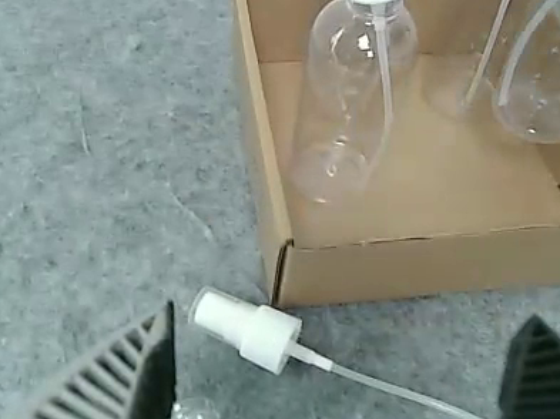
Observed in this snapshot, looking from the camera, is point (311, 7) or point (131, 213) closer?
point (131, 213)

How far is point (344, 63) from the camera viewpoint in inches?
9.45

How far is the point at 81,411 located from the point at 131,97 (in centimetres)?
26.7

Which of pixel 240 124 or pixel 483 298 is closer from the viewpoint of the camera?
pixel 483 298

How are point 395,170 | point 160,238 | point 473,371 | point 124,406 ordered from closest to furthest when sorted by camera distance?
point 124,406, point 473,371, point 160,238, point 395,170

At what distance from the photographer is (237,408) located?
244 mm

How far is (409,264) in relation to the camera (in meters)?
0.250

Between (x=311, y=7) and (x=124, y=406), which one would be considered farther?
(x=311, y=7)

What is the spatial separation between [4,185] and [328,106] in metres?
0.158

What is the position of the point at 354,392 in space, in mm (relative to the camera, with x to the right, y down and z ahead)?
(29, 71, 251)

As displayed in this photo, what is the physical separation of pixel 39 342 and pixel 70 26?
0.200m

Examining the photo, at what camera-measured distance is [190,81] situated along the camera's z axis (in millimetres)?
349

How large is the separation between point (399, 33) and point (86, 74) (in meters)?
0.187

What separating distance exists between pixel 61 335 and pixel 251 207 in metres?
0.101

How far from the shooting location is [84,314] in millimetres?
263

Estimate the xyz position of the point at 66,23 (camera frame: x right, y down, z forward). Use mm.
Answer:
(-125, -109, 373)

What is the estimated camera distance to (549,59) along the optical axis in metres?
0.275

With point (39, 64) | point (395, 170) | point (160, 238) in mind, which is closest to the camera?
point (160, 238)

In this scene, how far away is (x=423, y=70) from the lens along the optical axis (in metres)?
0.362

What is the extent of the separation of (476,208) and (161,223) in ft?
0.484

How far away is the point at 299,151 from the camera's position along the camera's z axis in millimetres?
299

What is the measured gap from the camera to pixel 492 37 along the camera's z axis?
1.049 feet

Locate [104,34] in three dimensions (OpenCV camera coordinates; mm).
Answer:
(-101, -101, 369)
